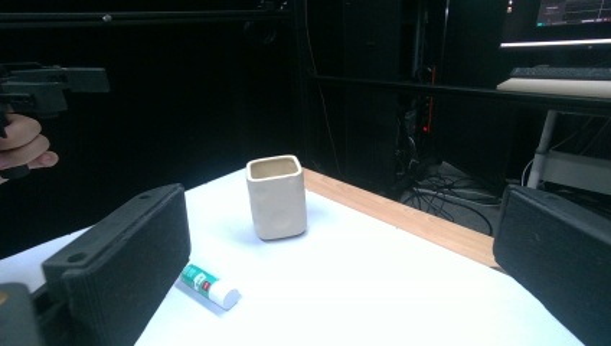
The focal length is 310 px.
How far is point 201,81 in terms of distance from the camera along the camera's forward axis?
130.3 cm

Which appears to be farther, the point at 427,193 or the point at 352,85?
the point at 427,193

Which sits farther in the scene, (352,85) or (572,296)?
(352,85)

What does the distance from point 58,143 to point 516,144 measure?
197.3cm

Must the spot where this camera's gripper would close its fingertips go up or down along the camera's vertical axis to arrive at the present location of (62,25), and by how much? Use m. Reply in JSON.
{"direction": "up", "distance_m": 0.452}

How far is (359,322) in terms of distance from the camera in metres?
0.342

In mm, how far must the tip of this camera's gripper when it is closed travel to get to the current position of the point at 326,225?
414

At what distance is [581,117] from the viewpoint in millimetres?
1498

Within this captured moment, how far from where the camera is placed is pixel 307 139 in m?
1.686

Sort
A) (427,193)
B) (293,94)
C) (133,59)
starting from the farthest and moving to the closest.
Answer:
1. (427,193)
2. (293,94)
3. (133,59)

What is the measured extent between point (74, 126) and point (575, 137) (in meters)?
2.166

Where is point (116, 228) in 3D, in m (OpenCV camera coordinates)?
(-0.043, 0.013, 0.070)

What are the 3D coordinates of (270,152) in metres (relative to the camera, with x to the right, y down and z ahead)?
(-0.183, -0.108, 1.643)

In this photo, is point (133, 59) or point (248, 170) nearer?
point (248, 170)

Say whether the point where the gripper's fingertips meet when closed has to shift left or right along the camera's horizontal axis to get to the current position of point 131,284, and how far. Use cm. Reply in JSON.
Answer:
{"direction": "left", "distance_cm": 4.7}

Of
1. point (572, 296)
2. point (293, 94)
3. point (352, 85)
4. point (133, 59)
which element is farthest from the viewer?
point (293, 94)

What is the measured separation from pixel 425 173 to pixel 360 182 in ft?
2.274

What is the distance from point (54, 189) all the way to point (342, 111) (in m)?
1.215

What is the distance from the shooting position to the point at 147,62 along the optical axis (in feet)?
3.768

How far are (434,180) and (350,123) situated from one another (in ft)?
2.902

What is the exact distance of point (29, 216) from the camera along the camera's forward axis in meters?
1.014

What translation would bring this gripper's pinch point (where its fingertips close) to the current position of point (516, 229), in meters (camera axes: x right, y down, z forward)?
(0.039, 0.007, -0.041)

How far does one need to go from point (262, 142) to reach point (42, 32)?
91.5 centimetres

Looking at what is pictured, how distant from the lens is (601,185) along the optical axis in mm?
1349

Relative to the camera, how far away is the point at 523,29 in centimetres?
130.6

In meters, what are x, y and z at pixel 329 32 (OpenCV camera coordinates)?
(0.111, -0.648, 1.443)

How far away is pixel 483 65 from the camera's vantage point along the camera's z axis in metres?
1.706
